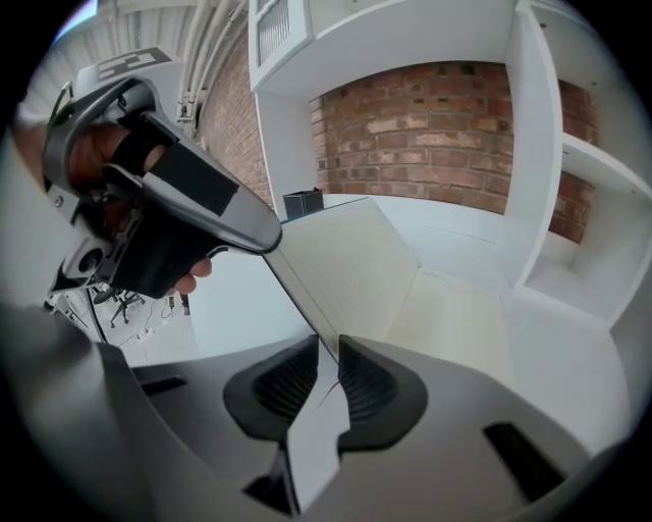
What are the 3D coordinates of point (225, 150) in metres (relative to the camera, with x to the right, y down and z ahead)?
(-1.263, -1.354, 1.428)

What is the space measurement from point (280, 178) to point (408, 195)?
479 millimetres

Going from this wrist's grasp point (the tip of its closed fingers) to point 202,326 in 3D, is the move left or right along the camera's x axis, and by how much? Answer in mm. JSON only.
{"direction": "left", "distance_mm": 203}

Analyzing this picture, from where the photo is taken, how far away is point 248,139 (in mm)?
1025

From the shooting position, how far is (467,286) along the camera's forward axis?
192 mm

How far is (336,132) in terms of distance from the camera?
557 millimetres

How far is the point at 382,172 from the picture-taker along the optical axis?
1.730 ft

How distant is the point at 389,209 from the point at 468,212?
249mm

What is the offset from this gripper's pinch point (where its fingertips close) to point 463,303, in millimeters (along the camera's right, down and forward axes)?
(193, 6, 64)

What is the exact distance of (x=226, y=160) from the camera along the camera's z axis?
5.009ft

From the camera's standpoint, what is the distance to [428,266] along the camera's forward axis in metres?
0.26

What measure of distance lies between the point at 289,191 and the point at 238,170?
134.6 centimetres

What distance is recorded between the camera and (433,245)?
1.080ft

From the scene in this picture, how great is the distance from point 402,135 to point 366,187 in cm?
24.7

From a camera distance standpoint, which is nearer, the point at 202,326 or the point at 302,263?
the point at 302,263

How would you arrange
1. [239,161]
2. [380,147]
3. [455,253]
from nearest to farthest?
[455,253] → [380,147] → [239,161]

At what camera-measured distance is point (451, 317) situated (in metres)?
0.16

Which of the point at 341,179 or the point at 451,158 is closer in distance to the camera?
the point at 451,158

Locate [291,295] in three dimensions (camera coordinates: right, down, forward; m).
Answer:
(-0.024, 0.022, 0.096)

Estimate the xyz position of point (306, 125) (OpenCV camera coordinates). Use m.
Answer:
(-0.097, -0.567, 0.519)

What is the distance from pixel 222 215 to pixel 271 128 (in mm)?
601

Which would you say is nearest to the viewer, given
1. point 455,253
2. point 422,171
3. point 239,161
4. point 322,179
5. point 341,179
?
point 455,253

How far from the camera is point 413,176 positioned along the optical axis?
461mm

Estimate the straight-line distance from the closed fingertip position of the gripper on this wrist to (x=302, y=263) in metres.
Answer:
0.05

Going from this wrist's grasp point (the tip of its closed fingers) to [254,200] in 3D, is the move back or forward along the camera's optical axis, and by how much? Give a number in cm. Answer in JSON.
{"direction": "back", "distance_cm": 3.3}

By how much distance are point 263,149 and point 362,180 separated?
406mm
